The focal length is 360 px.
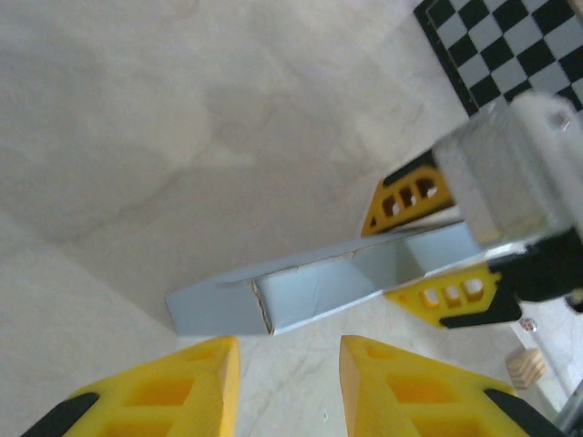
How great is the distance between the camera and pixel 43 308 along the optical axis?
218 millimetres

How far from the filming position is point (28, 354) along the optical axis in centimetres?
20.7

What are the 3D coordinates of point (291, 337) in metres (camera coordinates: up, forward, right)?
(-0.098, 0.297, 0.004)

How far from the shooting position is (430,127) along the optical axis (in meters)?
0.536

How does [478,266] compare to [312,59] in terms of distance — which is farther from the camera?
[312,59]

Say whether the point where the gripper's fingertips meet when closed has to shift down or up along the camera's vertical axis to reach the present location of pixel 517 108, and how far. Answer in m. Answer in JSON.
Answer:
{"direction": "up", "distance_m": 0.067}

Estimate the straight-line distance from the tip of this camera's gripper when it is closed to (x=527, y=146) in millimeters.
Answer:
89

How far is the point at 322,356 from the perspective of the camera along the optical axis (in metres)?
0.306

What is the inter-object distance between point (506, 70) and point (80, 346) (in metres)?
0.661

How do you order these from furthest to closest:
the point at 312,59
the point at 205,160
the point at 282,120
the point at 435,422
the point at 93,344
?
the point at 312,59 → the point at 282,120 → the point at 205,160 → the point at 93,344 → the point at 435,422

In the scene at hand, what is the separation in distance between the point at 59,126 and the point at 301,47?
29.4 centimetres

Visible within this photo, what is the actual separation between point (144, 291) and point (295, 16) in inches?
15.29

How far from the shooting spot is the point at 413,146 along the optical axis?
0.492 metres

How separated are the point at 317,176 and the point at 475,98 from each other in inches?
15.66

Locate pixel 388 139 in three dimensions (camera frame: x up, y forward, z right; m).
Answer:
(0.104, 0.466, 0.133)

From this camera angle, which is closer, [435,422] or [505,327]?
[435,422]

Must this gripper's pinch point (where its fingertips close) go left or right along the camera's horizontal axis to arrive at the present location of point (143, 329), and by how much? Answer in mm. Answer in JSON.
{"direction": "left", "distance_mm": 98}

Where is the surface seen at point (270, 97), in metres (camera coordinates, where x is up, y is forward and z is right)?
(0.130, 0.381, -0.017)

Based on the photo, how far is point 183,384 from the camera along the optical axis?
0.071 m

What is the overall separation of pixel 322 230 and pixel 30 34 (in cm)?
29.1

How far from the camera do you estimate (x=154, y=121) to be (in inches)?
11.84

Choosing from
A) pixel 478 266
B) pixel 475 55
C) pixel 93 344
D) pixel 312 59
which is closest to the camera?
pixel 478 266

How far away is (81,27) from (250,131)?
0.164 m

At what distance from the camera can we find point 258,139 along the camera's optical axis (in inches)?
13.86

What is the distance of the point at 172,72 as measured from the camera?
327 millimetres

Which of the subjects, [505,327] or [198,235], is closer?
[198,235]

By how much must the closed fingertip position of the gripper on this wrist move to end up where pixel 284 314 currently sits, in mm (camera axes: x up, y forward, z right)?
(-6, 61, -2)
